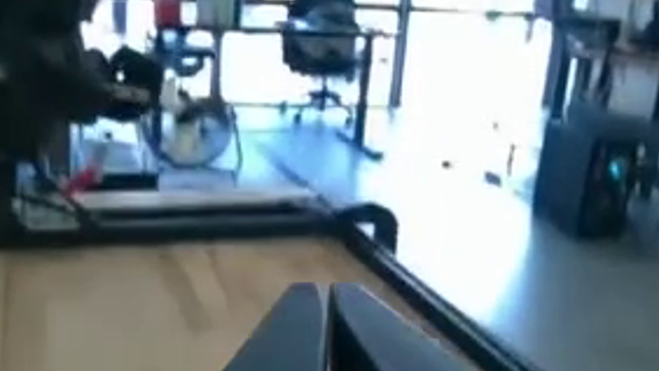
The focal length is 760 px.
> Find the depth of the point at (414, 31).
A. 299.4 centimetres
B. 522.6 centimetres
B. 522.6 centimetres
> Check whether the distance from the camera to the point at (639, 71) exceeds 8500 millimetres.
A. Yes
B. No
B. No
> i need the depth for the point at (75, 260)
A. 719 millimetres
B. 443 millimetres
A. 719 millimetres
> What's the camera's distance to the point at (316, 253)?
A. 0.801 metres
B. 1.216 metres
A. 0.801 metres
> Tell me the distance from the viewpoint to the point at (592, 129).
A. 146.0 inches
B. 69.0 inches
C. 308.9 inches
A. 146.0 inches
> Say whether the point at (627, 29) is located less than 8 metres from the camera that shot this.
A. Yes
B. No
A. Yes
